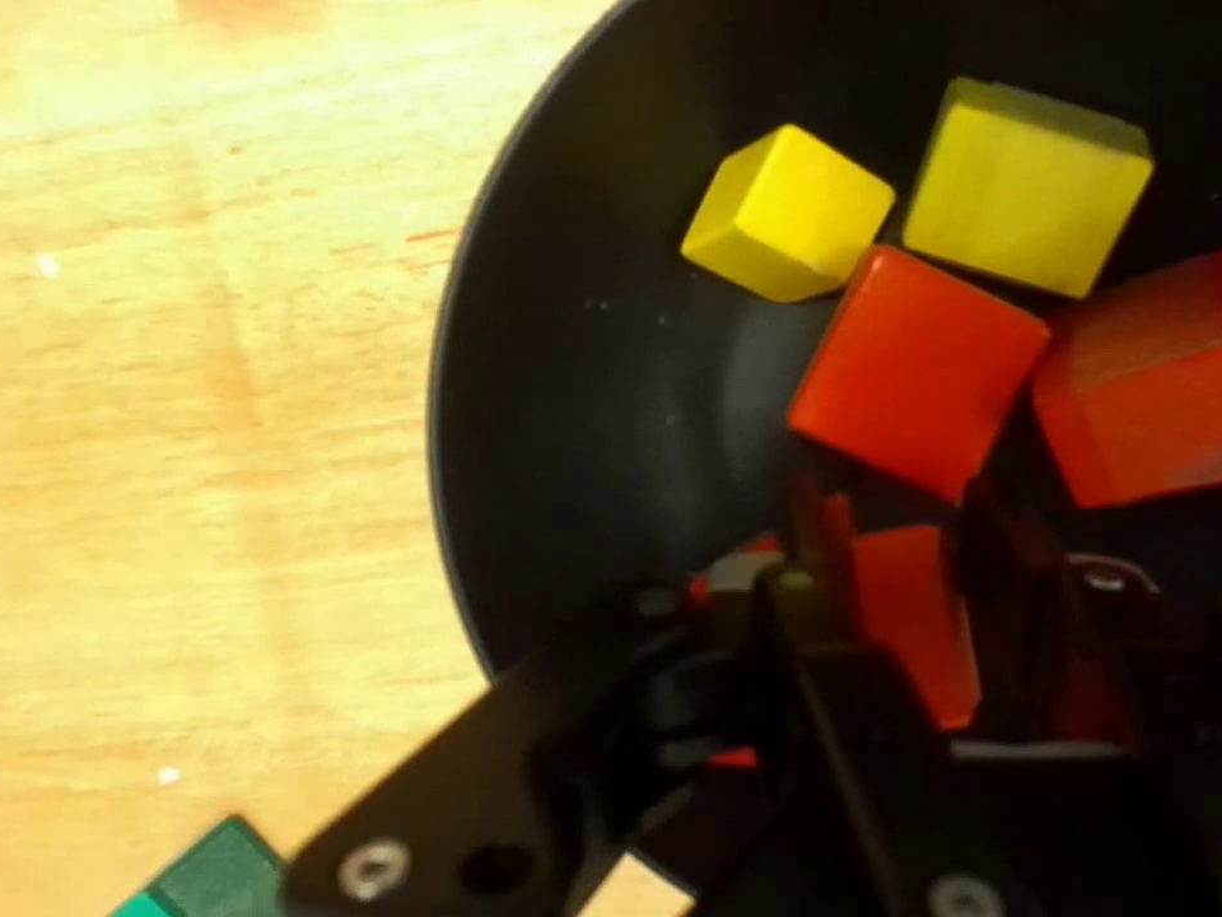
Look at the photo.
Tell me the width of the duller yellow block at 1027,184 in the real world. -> 3.7 cm
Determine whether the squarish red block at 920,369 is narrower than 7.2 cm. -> yes
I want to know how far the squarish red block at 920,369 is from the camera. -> 16.2 cm
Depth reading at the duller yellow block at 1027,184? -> 16.1 cm
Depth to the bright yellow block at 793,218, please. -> 16.2 cm
